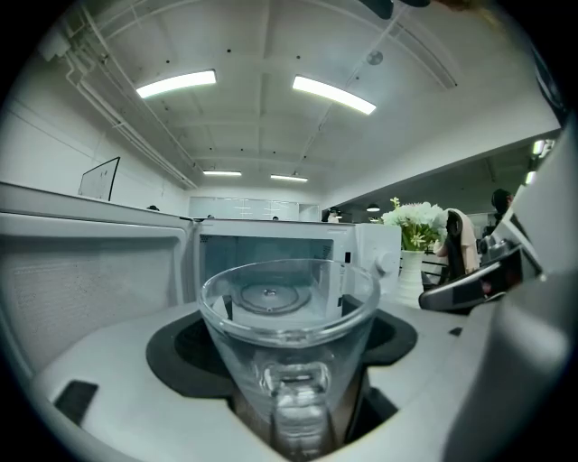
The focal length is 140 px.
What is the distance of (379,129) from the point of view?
2542mm

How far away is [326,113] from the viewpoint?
2396 millimetres

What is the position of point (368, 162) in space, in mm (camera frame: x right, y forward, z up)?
(2142, 3175, 1861)

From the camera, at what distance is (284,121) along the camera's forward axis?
2.950m

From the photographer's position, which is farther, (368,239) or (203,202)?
(203,202)

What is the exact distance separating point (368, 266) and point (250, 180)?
5.695 meters

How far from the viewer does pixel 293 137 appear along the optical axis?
358.9 cm

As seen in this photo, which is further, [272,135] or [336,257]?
[272,135]

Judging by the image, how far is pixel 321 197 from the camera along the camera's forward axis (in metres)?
5.701

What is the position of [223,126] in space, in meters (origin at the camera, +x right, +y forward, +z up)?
(-1.797, 2.987, 2.873)

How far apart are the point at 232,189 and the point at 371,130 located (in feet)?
16.728

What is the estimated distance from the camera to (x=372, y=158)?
2.995 meters

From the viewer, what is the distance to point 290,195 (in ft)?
18.130

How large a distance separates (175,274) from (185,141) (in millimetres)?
5205

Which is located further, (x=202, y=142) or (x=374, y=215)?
(x=374, y=215)

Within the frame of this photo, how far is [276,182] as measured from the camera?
17.814ft

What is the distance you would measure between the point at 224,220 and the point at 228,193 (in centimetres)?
551.9
